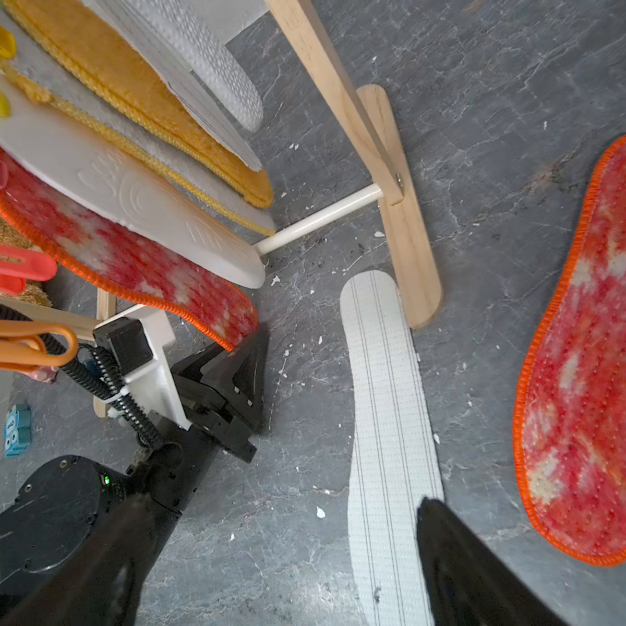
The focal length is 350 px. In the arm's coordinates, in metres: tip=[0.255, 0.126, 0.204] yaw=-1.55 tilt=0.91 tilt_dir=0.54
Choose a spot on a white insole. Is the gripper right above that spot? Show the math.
White insole: pixel (109, 179)
Going straight down, the gripper lands at: (435, 460)
Error right in the image: about -0.115 m
Error up in the image: about 0.141 m
Image right, in the arm's axes = (cos(yaw), sin(yaw)) = (cos(-1.55), sin(-1.55)) = (0.021, -1.000)
Image up, in the arm's axes = (-sin(yaw), cos(yaw)) = (1.000, 0.021)
Move = error right * image right + error up * image up = -0.115 * (0.021, -1.000) + 0.141 * (1.000, 0.021) = (0.139, 0.118) m
New position = tip + move = (0.255, 0.126) + (0.139, 0.118) = (0.394, 0.244) m
Distance to move = sqrt(0.139^2 + 0.118^2) = 0.182 m
Lined up (within 0.02 m)? 0.182 >= 0.02, so no
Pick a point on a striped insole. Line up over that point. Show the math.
Striped insole: pixel (392, 406)
Going straight down, the gripper lands at: (435, 460)
Error right in the image: about -0.028 m
Error up in the image: about 0.037 m
Image right, in the arm's axes = (cos(yaw), sin(yaw)) = (cos(-1.55), sin(-1.55)) = (0.021, -1.000)
Image up, in the arm's axes = (-sin(yaw), cos(yaw)) = (1.000, 0.021)
Move = error right * image right + error up * image up = -0.028 * (0.021, -1.000) + 0.037 * (1.000, 0.021) = (0.036, 0.029) m
New position = tip + move = (0.255, 0.126) + (0.036, 0.029) = (0.291, 0.155) m
Distance to move = sqrt(0.036^2 + 0.029^2) = 0.046 m
Lined up before moving (within 0.02 m)? 0.046 >= 0.02, so no
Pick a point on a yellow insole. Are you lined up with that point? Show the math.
Yellow insole: pixel (153, 92)
Going straight down, the gripper lands at: (435, 460)
Error right in the image: about -0.125 m
Error up in the image: about 0.226 m
Image right, in the arm's axes = (cos(yaw), sin(yaw)) = (cos(-1.55), sin(-1.55)) = (0.021, -1.000)
Image up, in the arm's axes = (-sin(yaw), cos(yaw)) = (1.000, 0.021)
Move = error right * image right + error up * image up = -0.125 * (0.021, -1.000) + 0.226 * (1.000, 0.021) = (0.223, 0.130) m
New position = tip + move = (0.255, 0.126) + (0.223, 0.130) = (0.478, 0.256) m
Distance to move = sqrt(0.223^2 + 0.130^2) = 0.258 m
Lined up (within 0.02 m)? 0.258 >= 0.02, so no
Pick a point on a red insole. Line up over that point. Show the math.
Red insole: pixel (608, 347)
Going straight down, the gripper lands at: (435, 460)
Error right in the image: about 0.107 m
Error up in the image: about 0.066 m
Image right, in the arm's axes = (cos(yaw), sin(yaw)) = (cos(-1.55), sin(-1.55)) = (0.021, -1.000)
Image up, in the arm's axes = (-sin(yaw), cos(yaw)) = (1.000, 0.021)
Move = error right * image right + error up * image up = 0.107 * (0.021, -1.000) + 0.066 * (1.000, 0.021) = (0.068, -0.106) m
New position = tip + move = (0.255, 0.126) + (0.068, -0.106) = (0.323, 0.020) m
Distance to move = sqrt(0.068^2 + (-0.106)^2) = 0.126 m
Lined up before moving (within 0.02 m)? 0.126 >= 0.02, so no
